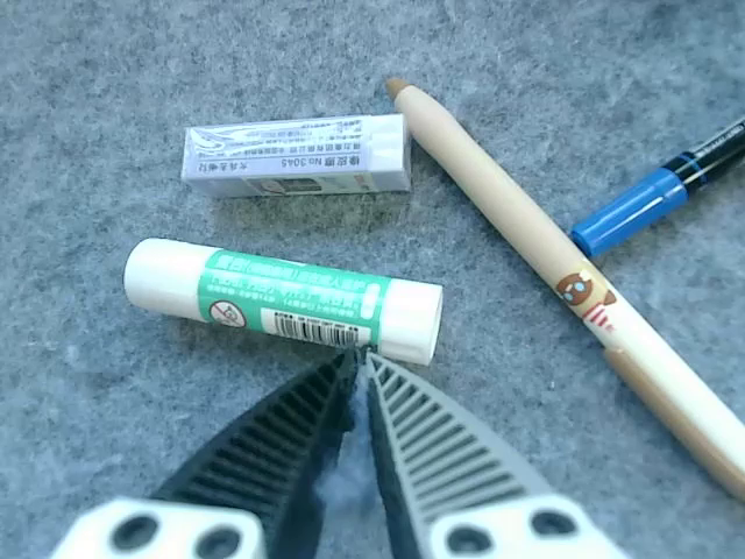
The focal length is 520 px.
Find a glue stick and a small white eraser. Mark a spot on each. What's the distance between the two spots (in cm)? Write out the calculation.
Glue stick: pixel (281, 297), depth: about 12.9 cm
Small white eraser: pixel (340, 154), depth: about 13.2 cm
Difference across the image: about 3.9 cm
Depth difference = 13.2 - 12.9 = 0.3 cm
Total distance = sqrt(difference across the image^2 + depth difference^2) = sqrt(3.9^2 + 0.3^2) = 3.9 cm
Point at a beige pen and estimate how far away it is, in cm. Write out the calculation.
Pixel: (637, 352)
Edge pixels: (558, 296), (592, 265)
Apparent size = sqrt((592 - 558)^2 + (296 - 265)^2) = 46 px
True size: about 1.1 cm
Depth = focal length * true size / apparent size = 520 * 1.1 / 46 = 12.4 cm
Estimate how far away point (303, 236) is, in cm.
14.9
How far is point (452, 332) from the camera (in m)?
0.138
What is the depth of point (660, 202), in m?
0.125
